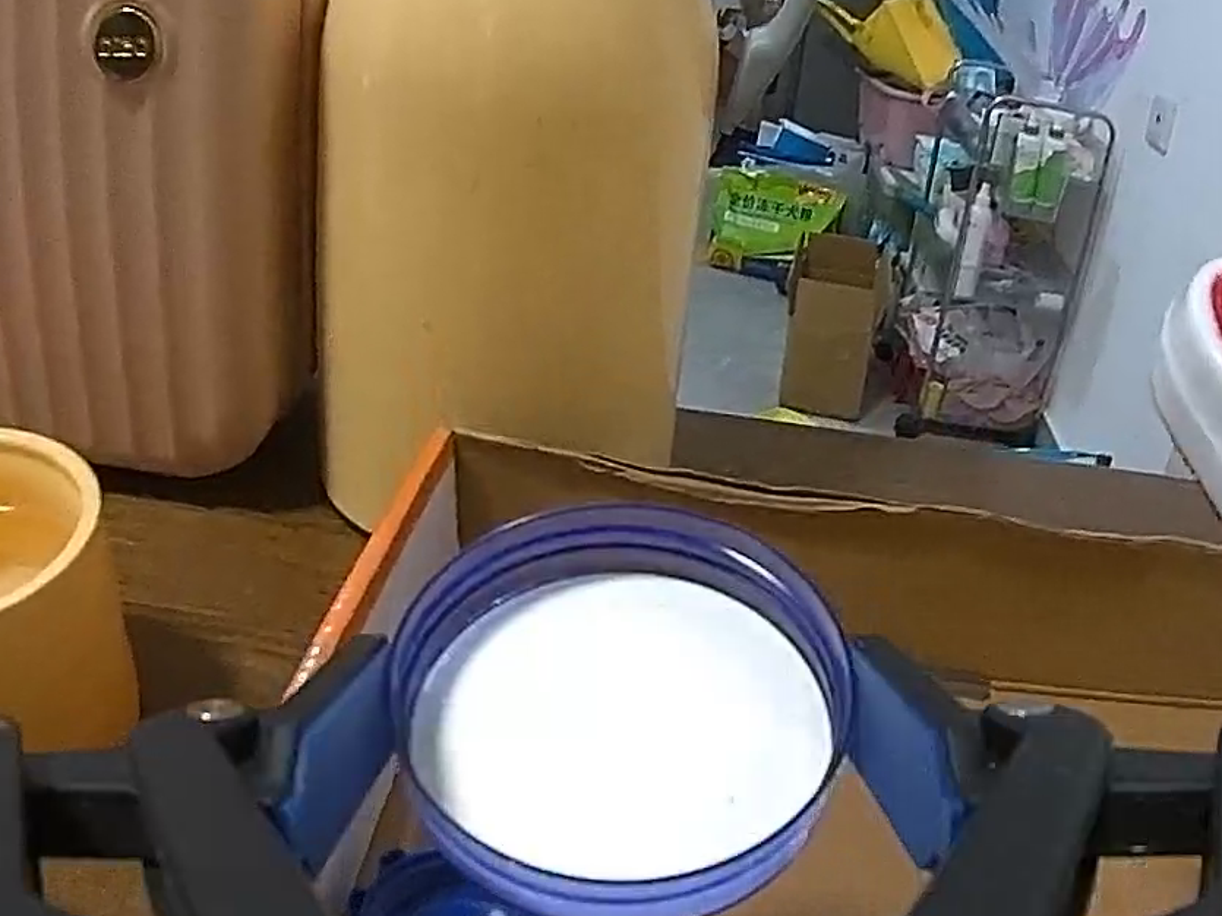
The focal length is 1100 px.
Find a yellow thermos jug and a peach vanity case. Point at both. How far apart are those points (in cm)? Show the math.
Yellow thermos jug: at (517, 76), depth ~ 32.5 cm
Peach vanity case: at (5, 135), depth ~ 33.2 cm
Offset in the image plane ~ 18.4 cm
Depth offset = 33.2 - 32.5 = 0.7 cm
Straight-line distance = sqrt(offset in the image plane**2 + depth offset**2) = sqrt(18.4**2 + 0.7**2) = 18.4 cm
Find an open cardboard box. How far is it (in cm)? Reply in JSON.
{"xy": [924, 530], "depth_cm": 33.5}
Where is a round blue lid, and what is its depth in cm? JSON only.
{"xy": [619, 720], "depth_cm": 14.7}
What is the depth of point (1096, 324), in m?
1.86
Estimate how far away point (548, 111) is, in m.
0.33
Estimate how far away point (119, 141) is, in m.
0.33
